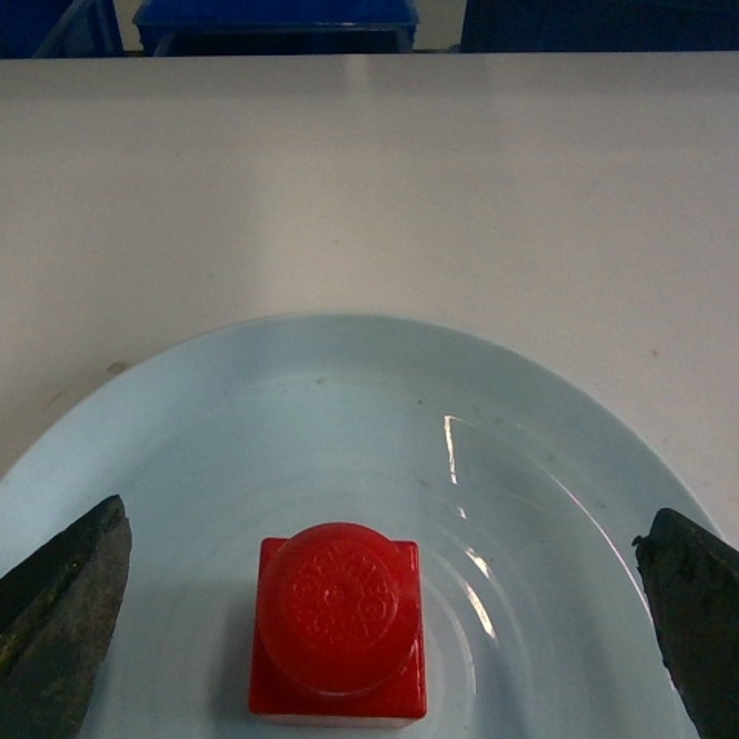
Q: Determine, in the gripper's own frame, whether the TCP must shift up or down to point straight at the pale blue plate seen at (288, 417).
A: down
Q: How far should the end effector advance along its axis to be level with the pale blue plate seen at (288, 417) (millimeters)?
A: approximately 69 mm
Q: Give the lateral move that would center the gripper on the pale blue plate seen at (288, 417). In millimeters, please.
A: left 23 mm
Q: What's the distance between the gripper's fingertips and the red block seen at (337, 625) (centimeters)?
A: approximately 1.8 cm
